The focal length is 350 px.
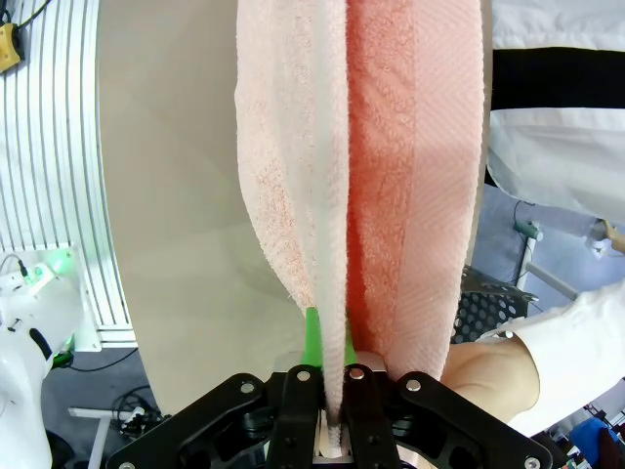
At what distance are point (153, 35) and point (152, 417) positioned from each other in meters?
1.833

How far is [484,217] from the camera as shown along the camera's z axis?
5.405 ft

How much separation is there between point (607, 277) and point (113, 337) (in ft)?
10.459

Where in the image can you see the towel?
(294,194)

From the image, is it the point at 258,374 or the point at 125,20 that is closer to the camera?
the point at 125,20

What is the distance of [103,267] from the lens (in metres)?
0.596

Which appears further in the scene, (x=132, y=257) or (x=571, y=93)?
(x=132, y=257)

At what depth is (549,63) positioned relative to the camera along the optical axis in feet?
1.243

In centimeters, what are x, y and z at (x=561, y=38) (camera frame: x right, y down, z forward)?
(35.3, -28.8, 35.3)

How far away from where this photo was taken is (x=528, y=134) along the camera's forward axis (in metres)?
0.447

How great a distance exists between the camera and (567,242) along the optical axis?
186.6cm

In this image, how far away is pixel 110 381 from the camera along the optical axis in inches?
60.79

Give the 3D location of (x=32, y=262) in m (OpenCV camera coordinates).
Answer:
(-0.560, 0.043, 0.542)

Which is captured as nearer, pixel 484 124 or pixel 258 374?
pixel 484 124

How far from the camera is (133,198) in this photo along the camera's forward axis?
44.4 cm

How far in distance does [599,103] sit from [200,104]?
51.9cm

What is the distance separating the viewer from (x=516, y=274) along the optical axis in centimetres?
183.4

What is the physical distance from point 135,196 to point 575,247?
247.9cm
